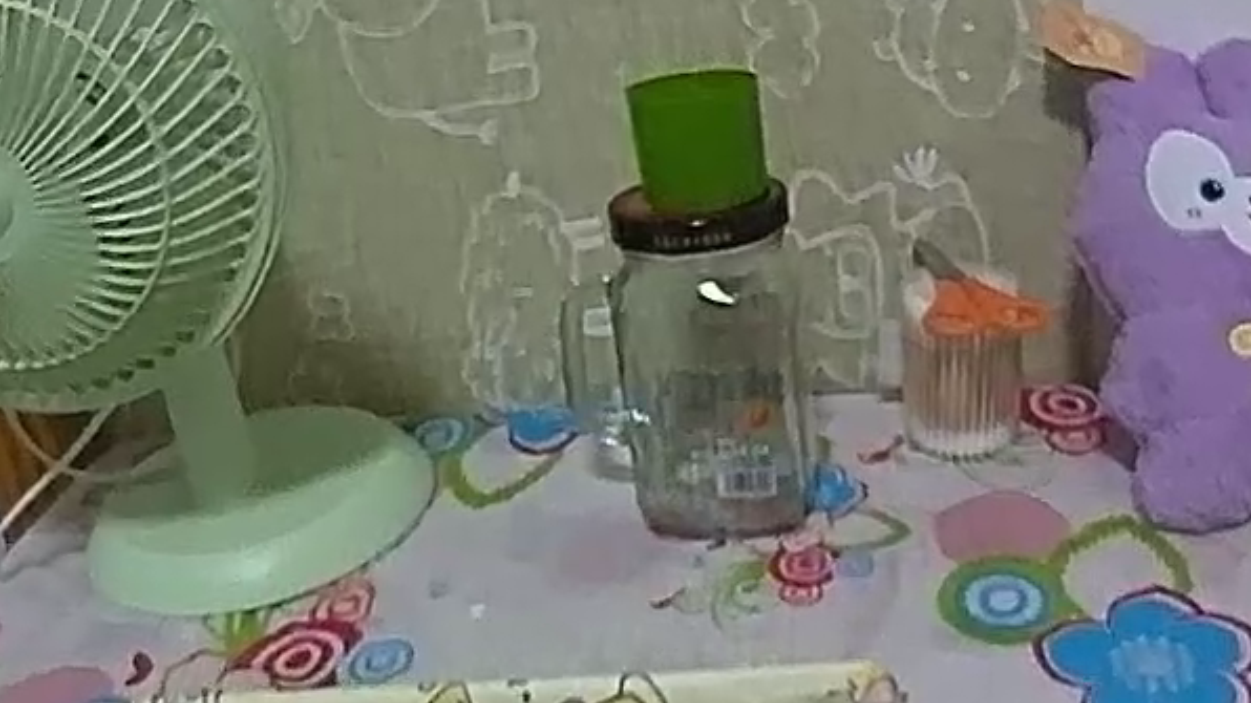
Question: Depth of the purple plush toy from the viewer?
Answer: The purple plush toy has a depth from the camera of 0.466 m.

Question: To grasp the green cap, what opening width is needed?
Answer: The green cap is roughly 0.048 m across.

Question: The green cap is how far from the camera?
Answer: The scene depth at the green cap is 0.461 m.

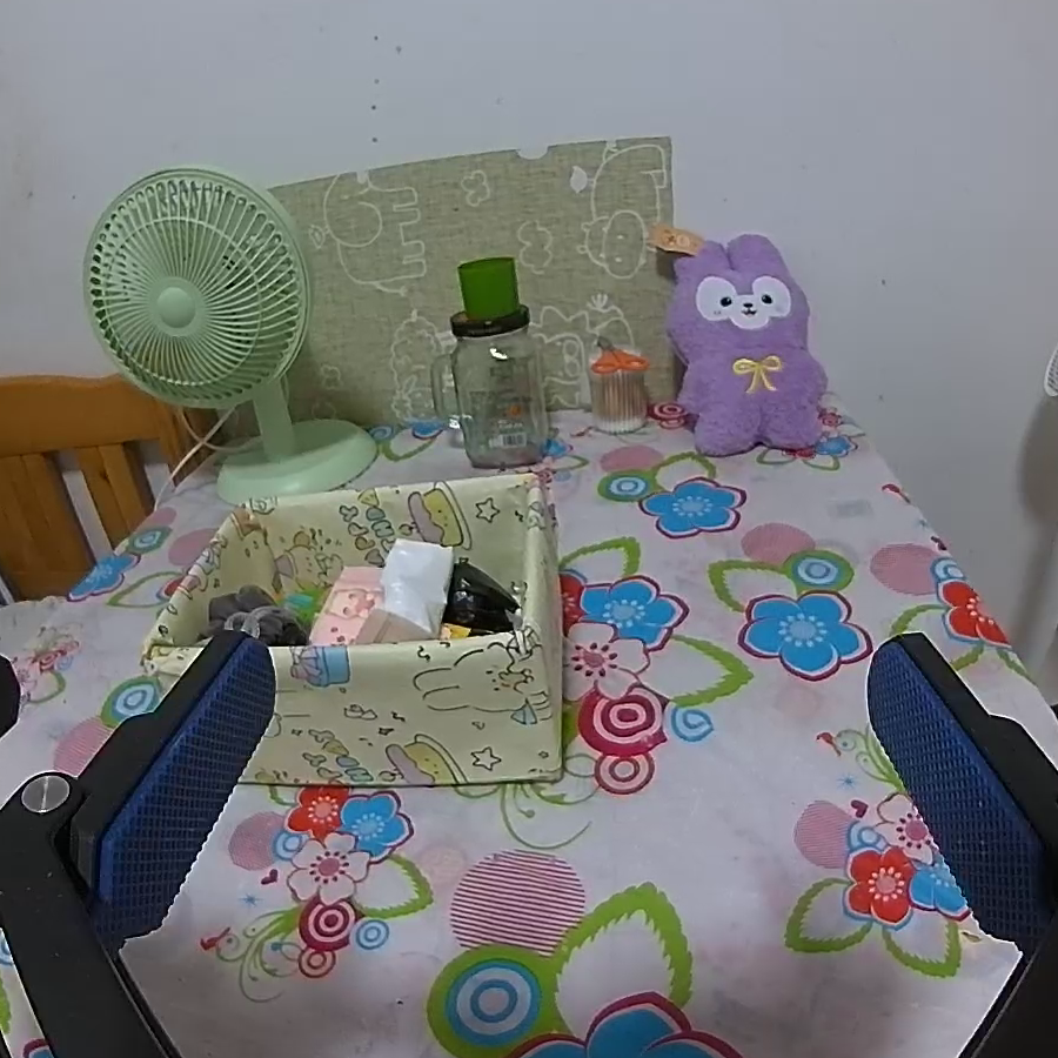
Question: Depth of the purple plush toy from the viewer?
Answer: The purple plush toy has a depth from the camera of 0.619 m.

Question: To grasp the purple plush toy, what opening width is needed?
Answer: The purple plush toy is roughly 0.120 m across.

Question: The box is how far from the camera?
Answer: The scene depth at the box is 0.299 m.

